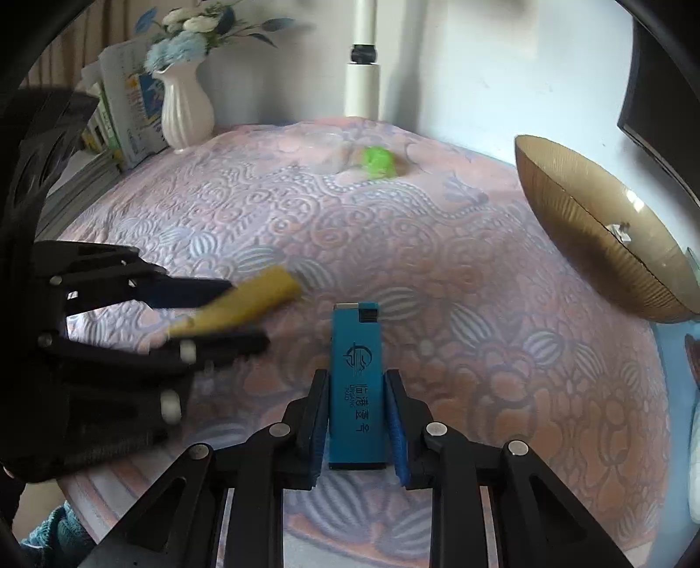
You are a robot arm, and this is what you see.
point (199, 455) distance from lens ... 6.0 cm.
the blue lighter seen at (357, 385)–point (199, 455) distance ... 7.1 cm.
depth at point (477, 226) ... 20.2 cm.
distance from camera to the blue lighter seen at (357, 385) ... 11.3 cm.
depth to point (286, 199) ... 21.8 cm.
point (214, 340) ↔ point (453, 463) distance ... 10.4 cm.
